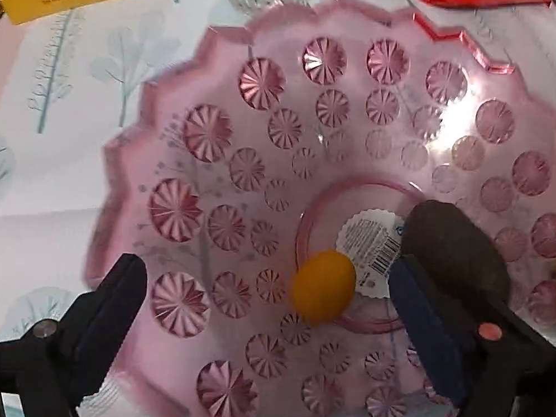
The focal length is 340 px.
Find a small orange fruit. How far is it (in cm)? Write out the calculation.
Location: (322, 286)
Endpoints: (298, 313), (350, 261)
Span in pixels = sqrt((350 - 298)^2 + (313 - 261)^2) = 74 px
Actual span: about 3.8 cm
Depth = focal length * actual span / span in pixels = 340 * 3.8 / 74 = 17.5 cm
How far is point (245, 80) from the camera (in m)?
0.183
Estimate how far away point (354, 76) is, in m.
0.205
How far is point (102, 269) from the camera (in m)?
0.117
